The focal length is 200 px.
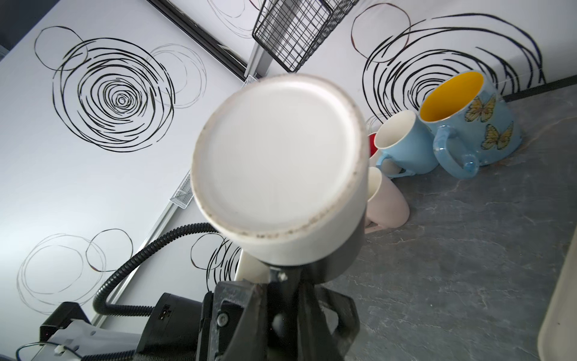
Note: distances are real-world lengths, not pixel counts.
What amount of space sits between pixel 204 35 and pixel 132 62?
0.803 ft

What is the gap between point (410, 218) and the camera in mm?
373

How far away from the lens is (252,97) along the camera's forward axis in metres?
0.081

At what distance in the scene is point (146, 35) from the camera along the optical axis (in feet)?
2.144

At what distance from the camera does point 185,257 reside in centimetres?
67.4

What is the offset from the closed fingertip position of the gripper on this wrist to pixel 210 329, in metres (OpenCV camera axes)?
(-0.048, 0.048, 0.046)

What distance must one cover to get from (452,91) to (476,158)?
4.04 inches

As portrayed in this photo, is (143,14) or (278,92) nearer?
(278,92)

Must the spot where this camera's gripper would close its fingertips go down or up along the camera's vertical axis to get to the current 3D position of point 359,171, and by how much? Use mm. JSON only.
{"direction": "up", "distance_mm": 52}

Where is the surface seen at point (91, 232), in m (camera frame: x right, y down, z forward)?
(-0.559, 0.145, 0.589)

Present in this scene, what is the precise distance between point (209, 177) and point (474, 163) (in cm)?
39.0

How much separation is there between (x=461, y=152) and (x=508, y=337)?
21.3cm

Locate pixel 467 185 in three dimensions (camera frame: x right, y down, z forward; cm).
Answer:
(29.8, 0.9, 32.2)

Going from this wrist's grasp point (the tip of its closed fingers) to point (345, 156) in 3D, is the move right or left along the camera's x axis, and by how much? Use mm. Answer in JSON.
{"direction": "right", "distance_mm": 21}

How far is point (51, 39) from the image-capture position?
571 millimetres

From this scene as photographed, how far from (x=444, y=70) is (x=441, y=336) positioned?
434 mm

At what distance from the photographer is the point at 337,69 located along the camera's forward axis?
1.819 feet

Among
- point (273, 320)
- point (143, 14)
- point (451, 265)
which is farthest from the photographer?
point (143, 14)

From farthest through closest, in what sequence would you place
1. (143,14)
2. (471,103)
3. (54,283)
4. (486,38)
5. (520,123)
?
(143,14)
(54,283)
(486,38)
(520,123)
(471,103)

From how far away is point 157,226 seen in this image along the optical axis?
24.85 inches

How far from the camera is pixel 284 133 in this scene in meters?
0.071

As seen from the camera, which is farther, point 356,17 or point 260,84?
point 356,17

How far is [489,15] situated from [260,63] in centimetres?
53.4

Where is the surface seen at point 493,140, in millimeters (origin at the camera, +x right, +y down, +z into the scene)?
(296, -51, 281)

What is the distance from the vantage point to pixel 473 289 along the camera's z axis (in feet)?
0.827

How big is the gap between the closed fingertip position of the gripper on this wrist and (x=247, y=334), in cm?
3.5

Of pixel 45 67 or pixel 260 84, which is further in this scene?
pixel 45 67
